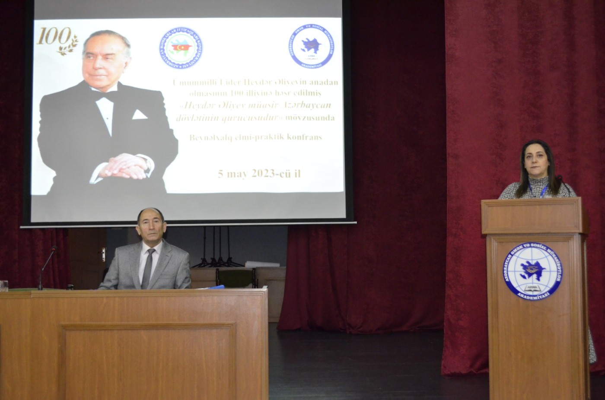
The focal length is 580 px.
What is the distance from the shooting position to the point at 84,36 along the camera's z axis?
493cm

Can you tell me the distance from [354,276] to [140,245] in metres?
2.65

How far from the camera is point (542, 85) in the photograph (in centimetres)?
416

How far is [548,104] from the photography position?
163 inches

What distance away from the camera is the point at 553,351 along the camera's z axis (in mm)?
2428

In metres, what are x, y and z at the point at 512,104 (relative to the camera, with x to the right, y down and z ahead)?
(1.51, -0.68, 4.15)

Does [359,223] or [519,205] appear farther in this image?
[359,223]

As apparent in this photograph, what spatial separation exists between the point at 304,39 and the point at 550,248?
3162 millimetres

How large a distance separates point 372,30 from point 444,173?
158 centimetres

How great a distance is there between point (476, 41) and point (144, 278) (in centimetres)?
281

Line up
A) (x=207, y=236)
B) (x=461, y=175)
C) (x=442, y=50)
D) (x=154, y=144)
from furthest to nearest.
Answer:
(x=207, y=236) > (x=442, y=50) > (x=154, y=144) > (x=461, y=175)

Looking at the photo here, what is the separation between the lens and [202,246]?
821cm

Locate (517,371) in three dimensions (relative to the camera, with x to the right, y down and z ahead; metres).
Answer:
(0.92, 0.73, 2.47)

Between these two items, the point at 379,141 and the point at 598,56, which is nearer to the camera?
the point at 598,56

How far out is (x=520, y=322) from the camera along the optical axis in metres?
2.49

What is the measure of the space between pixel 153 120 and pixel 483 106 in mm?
2671

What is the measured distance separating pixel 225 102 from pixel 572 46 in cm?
271

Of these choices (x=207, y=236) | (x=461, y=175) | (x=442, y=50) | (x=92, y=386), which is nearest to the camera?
(x=92, y=386)

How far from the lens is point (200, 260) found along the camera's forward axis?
8156mm

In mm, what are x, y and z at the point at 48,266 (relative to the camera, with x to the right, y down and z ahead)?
(-2416, 635, 5512)

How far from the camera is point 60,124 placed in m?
4.93

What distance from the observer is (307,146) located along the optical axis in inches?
194

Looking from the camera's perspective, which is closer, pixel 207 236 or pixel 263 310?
pixel 263 310
